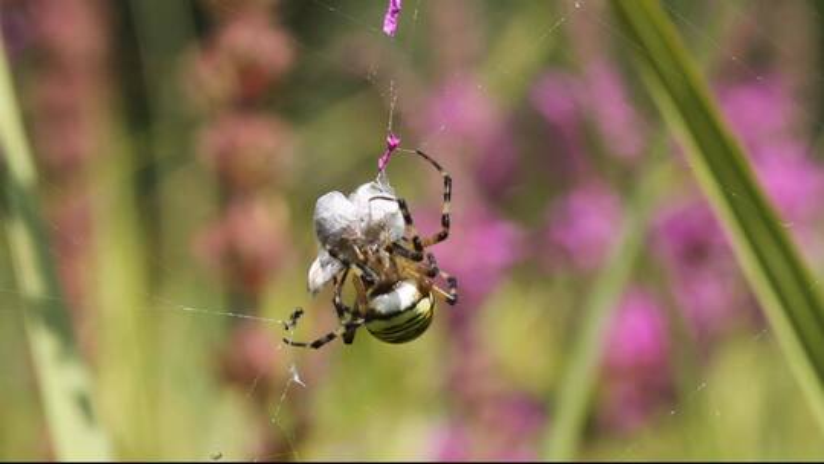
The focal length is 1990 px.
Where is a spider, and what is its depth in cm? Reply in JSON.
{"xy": [377, 263], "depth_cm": 29.4}
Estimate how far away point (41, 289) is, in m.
0.276
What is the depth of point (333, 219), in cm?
26.8
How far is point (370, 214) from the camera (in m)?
0.278
